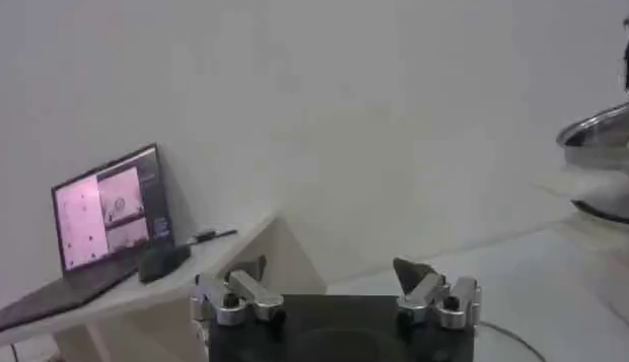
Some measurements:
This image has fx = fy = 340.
Of the surface at (x=404, y=136) and the surface at (x=288, y=273), the more remote from the camera is the surface at (x=288, y=273).
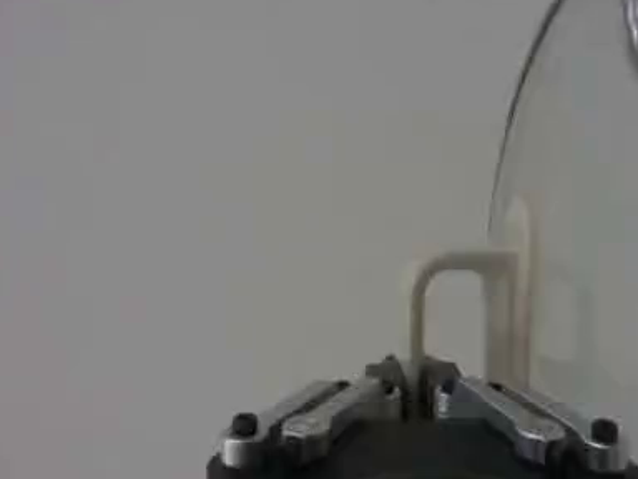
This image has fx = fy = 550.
Of the surface at (x=103, y=288) and the surface at (x=343, y=74), the more remote from the camera is the surface at (x=103, y=288).
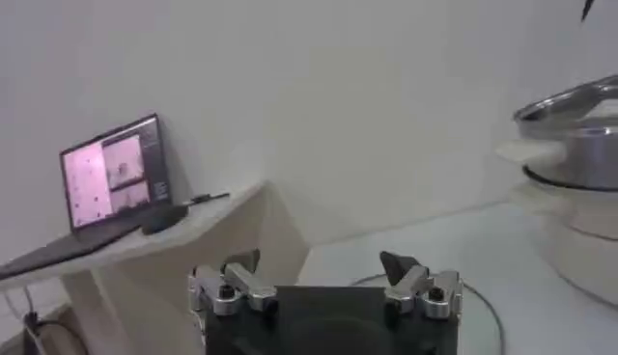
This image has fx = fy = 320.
Of the surface at (x=157, y=172) and the surface at (x=107, y=230), the more remote from the camera is the surface at (x=157, y=172).
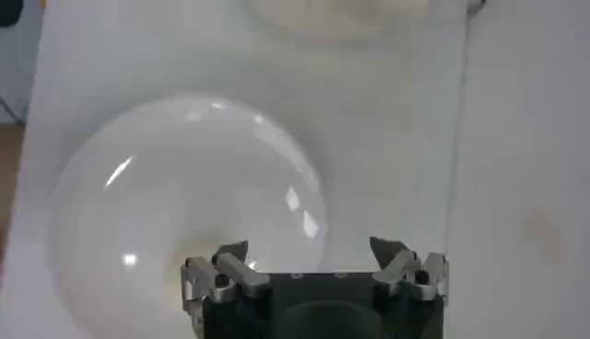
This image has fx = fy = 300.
Of the surface at (x=378, y=73) and the surface at (x=29, y=172), the more remote from the camera is the surface at (x=378, y=73).
